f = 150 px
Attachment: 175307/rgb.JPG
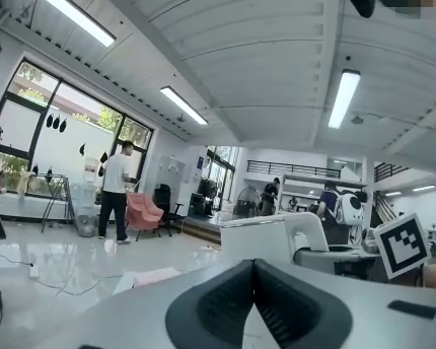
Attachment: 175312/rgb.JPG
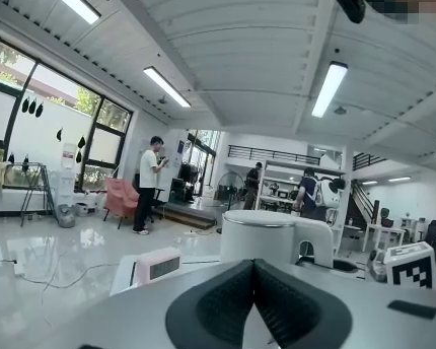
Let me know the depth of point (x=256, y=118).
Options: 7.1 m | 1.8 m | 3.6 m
3.6 m
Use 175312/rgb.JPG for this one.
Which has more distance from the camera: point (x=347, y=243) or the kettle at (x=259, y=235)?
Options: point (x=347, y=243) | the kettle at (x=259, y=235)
point (x=347, y=243)
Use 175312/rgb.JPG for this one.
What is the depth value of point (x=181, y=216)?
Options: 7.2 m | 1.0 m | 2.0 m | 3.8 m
3.8 m
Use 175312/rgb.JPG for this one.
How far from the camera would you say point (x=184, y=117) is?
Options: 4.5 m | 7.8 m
4.5 m
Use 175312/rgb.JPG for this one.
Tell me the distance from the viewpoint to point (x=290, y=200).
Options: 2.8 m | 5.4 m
2.8 m
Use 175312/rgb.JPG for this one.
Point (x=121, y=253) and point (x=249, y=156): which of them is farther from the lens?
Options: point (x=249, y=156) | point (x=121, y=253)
point (x=249, y=156)
